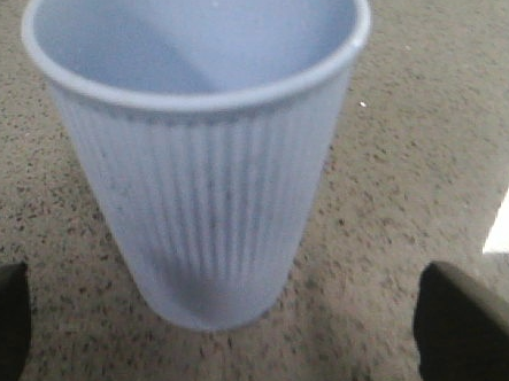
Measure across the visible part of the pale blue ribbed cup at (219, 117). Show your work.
Physical span ≈ 7.3 cm
Endpoints: (87, 178), (358, 53)
Apparent span = √((358 − 87)² + (178 − 53)²) = 298 px
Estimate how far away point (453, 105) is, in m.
0.283
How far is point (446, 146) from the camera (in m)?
0.260
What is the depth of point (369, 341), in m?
0.187
